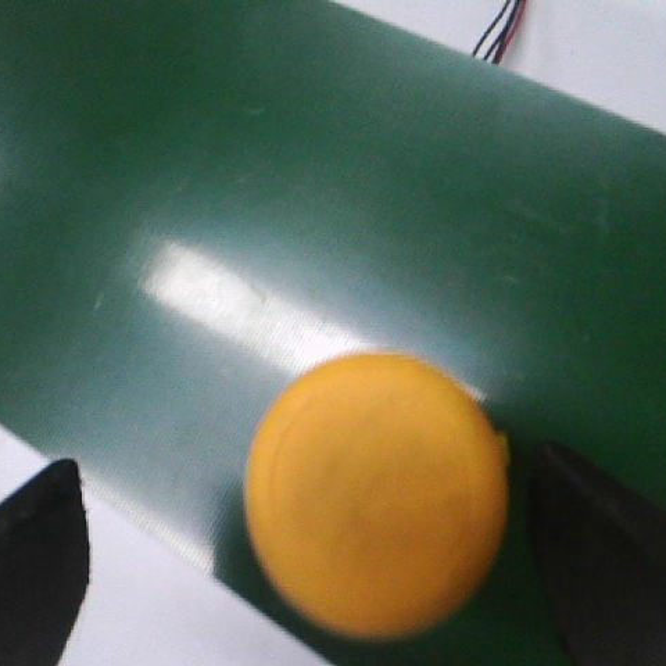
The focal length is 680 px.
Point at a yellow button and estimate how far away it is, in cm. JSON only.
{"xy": [376, 484], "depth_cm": 11.3}
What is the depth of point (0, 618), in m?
0.086
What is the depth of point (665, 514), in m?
0.089
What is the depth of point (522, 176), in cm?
17.1
